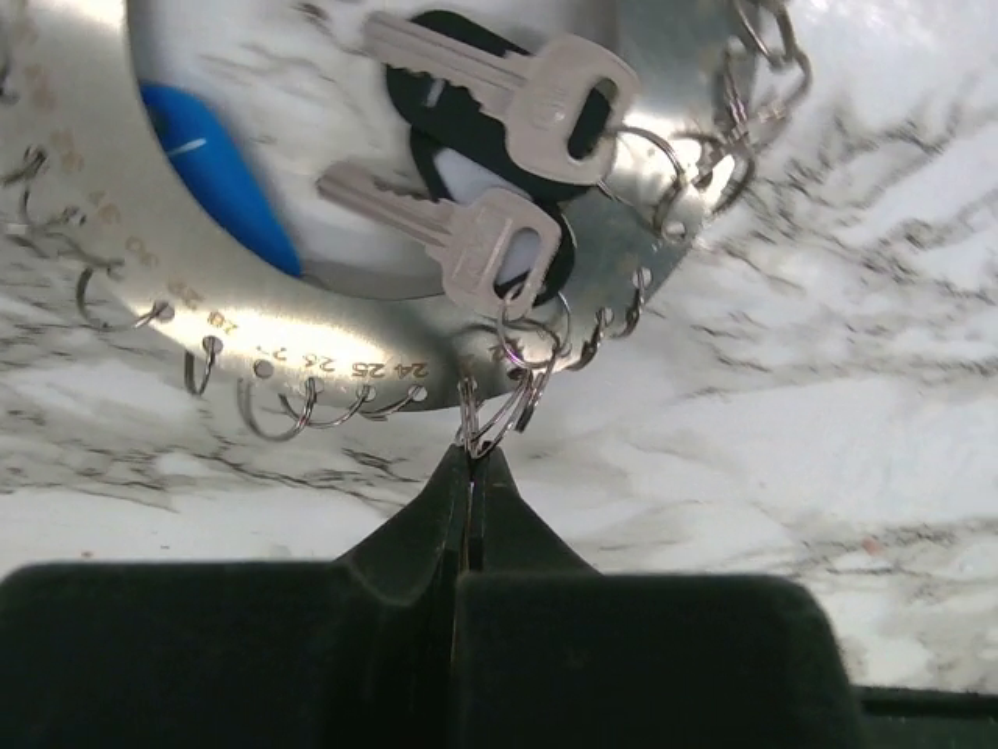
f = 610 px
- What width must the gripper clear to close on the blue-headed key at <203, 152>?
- 0.013 m
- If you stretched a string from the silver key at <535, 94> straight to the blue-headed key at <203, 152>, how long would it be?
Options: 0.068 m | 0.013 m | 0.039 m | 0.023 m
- 0.068 m
